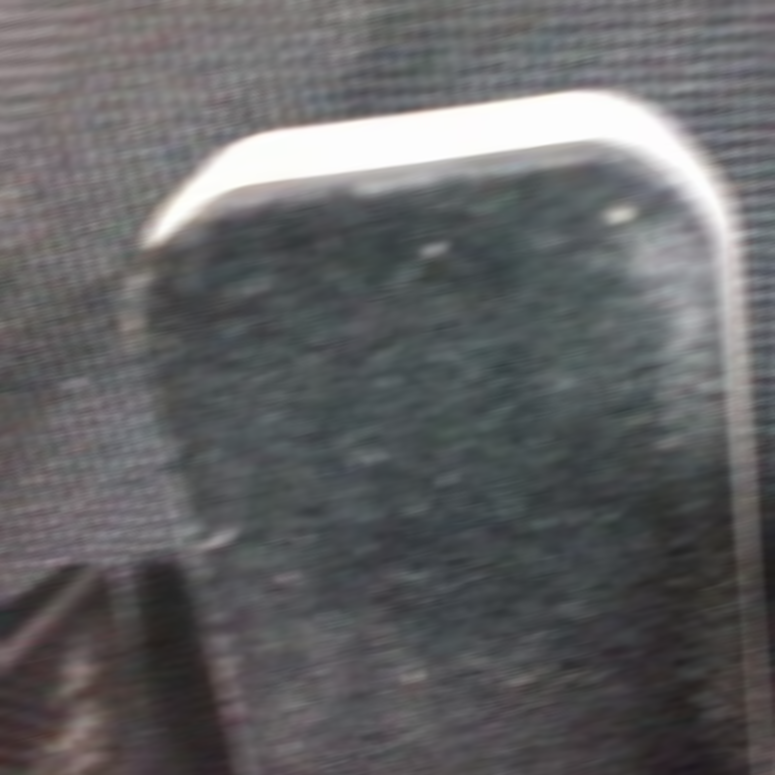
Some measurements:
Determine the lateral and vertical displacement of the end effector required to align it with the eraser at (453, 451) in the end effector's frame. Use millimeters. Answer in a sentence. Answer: The move is 7 mm to the left and 31 mm up.
